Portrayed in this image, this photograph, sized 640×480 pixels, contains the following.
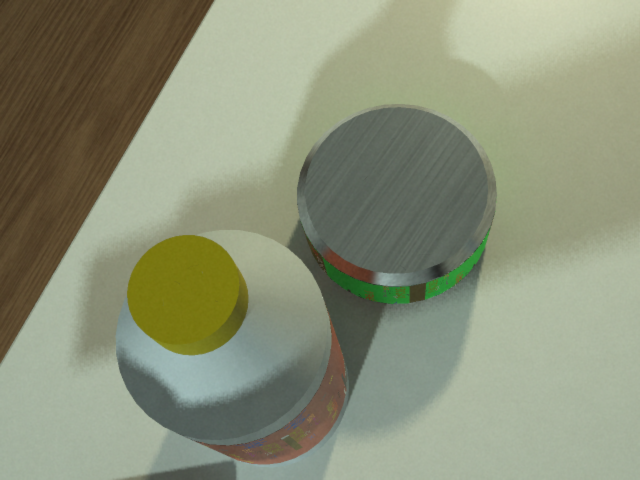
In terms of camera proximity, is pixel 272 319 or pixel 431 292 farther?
pixel 431 292

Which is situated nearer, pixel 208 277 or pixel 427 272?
pixel 208 277

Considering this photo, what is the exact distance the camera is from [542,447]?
12.66 inches

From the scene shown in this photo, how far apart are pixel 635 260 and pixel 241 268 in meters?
0.20

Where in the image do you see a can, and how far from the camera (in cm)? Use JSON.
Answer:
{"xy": [397, 203], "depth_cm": 32.8}

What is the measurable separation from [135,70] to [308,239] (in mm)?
1158

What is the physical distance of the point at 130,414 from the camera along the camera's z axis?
0.34 metres

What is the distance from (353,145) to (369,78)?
2.59 inches

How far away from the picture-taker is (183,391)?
0.23 m

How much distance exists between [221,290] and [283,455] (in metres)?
0.12

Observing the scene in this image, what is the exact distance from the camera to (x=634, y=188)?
1.171 ft

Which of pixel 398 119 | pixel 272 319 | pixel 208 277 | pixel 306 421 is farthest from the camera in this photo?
pixel 398 119

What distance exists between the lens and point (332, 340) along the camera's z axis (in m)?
0.26

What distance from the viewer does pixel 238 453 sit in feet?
0.90

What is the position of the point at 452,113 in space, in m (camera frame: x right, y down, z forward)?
(0.064, -0.061, 0.380)

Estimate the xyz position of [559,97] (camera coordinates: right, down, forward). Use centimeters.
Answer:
(11.5, -6.9, 37.7)

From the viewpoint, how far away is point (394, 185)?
33.1 centimetres

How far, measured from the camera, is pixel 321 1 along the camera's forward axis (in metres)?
0.41
